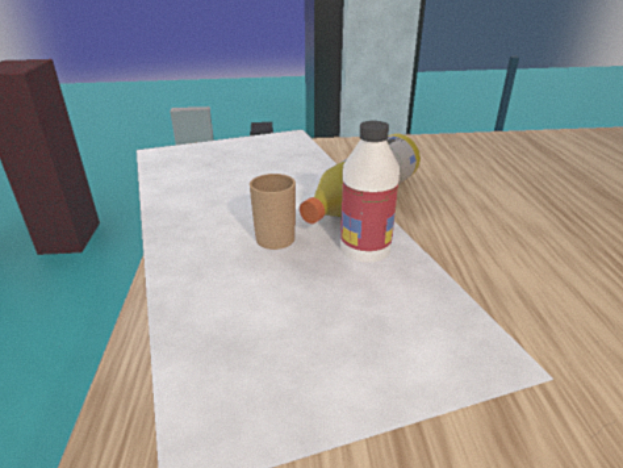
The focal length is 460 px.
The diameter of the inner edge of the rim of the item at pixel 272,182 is 48 mm.
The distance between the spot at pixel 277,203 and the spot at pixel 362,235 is 101 mm.
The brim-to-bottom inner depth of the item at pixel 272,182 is 71 mm.
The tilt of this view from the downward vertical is 59 degrees.
